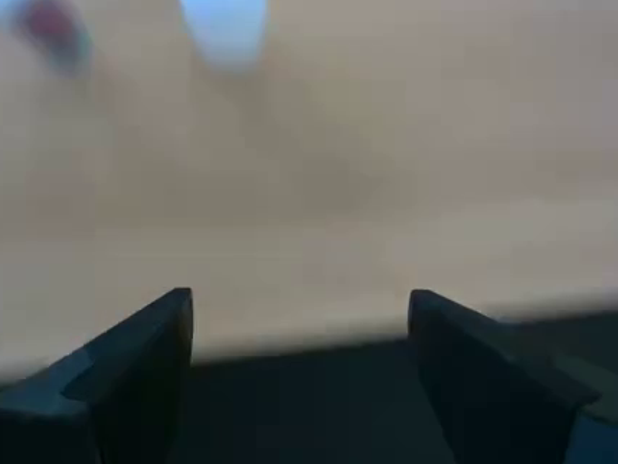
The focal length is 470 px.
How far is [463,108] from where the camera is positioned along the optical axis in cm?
22.0

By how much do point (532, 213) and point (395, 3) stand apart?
11.5 cm

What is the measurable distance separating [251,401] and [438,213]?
124mm

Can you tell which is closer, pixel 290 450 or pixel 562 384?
pixel 562 384

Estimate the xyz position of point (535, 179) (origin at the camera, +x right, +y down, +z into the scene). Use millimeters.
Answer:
(103, -24, 224)

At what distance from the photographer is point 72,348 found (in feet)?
0.672

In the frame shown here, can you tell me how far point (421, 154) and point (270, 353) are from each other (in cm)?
11.6

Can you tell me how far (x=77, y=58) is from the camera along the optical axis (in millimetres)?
202

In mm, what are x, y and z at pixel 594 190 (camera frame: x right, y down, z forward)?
(130, -19, 227)

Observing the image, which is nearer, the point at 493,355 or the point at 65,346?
the point at 493,355

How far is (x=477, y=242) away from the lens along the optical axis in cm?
22.2

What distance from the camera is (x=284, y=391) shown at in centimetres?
22.4

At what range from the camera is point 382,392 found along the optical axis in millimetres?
230

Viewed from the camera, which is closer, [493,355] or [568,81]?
[493,355]

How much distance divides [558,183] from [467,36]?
0.079 meters

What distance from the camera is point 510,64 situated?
0.222 metres

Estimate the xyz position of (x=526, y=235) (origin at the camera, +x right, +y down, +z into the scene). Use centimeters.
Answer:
(9.9, 0.2, 22.4)

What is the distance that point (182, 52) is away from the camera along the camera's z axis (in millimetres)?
206

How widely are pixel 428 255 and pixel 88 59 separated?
0.179 meters

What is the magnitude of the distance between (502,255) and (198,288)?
0.460 ft

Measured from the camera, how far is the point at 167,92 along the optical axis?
206 millimetres
